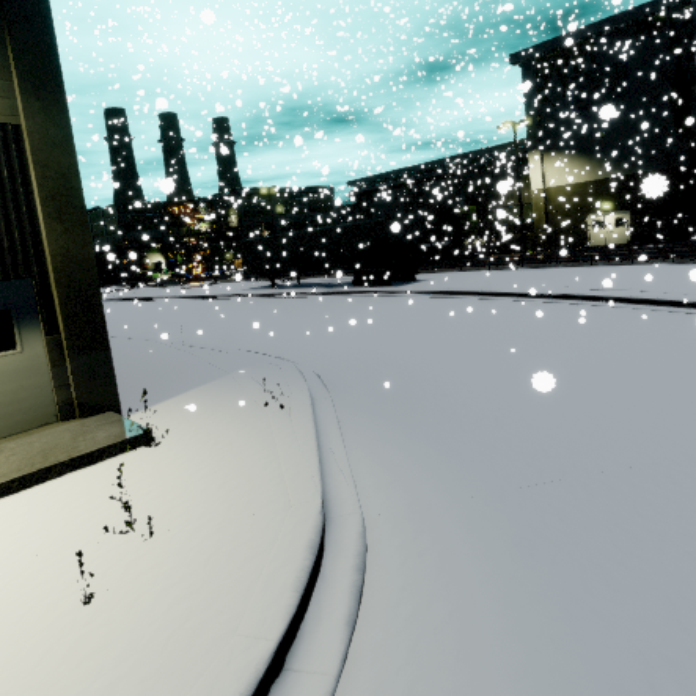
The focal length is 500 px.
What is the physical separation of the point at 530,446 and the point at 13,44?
984 centimetres

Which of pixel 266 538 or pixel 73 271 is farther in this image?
pixel 73 271

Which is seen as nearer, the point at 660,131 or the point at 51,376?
the point at 51,376

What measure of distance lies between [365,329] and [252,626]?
13.0m

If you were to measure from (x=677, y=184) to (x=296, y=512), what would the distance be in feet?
123

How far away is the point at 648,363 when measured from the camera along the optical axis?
9430 mm

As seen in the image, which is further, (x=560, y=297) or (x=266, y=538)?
(x=560, y=297)

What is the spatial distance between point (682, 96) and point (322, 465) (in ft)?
121

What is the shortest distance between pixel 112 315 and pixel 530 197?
34078mm

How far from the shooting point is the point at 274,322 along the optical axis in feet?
67.8

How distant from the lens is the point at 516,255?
36.6 meters

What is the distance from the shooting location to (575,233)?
38.3 m

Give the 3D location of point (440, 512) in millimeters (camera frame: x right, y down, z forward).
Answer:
(980, 1705, 5504)

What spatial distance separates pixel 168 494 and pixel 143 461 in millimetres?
1313

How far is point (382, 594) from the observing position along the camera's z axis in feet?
14.5

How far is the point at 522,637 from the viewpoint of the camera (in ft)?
12.5

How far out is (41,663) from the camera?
151 inches

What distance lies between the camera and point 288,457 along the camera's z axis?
661cm

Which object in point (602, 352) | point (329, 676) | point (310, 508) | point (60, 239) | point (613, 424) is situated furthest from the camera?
point (602, 352)

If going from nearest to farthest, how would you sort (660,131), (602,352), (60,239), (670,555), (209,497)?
(670,555), (209,497), (60,239), (602,352), (660,131)

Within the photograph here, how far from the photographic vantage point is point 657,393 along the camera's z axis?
795 cm

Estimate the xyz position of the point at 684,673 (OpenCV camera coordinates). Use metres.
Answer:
(2.12, 2.03, 3.40)

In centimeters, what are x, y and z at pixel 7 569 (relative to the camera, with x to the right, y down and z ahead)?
(-322, 206, 504)
